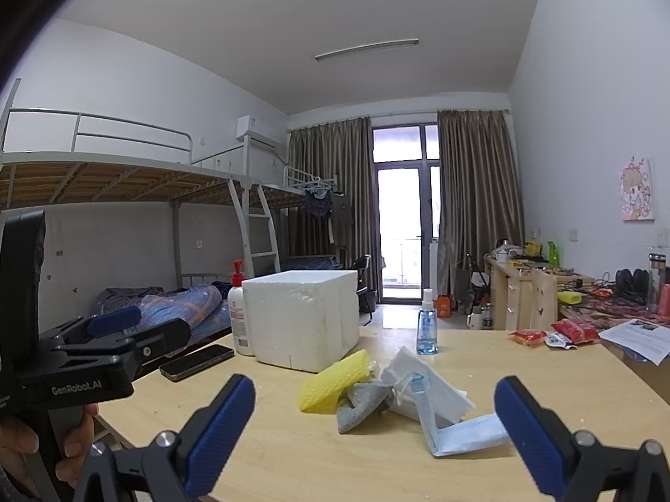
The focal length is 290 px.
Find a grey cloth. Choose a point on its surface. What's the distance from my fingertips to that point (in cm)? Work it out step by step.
Where the fingertips would meet: at (376, 373), depth ~ 12.9 cm
Grey cloth: at (362, 404), depth ~ 30.4 cm
Ahead = object depth - fingertip depth = 30.4 - 12.9 = 17.5 cm
Right of the fingertips ~ -1.4 cm
Down from the fingertips ~ 8.7 cm
Straight-line distance = sqrt(ahead**2 + right**2 + down**2) = sqrt(17.5**2 + (-1.4)**2 + 8.7**2) = 19.6 cm
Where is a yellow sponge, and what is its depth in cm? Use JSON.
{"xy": [332, 382], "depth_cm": 33.7}
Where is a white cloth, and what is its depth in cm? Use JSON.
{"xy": [437, 389], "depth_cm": 29.6}
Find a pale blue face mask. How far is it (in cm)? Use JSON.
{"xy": [461, 436], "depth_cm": 28.8}
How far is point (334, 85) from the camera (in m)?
3.087
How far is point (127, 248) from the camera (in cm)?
171.7
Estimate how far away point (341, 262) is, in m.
3.989
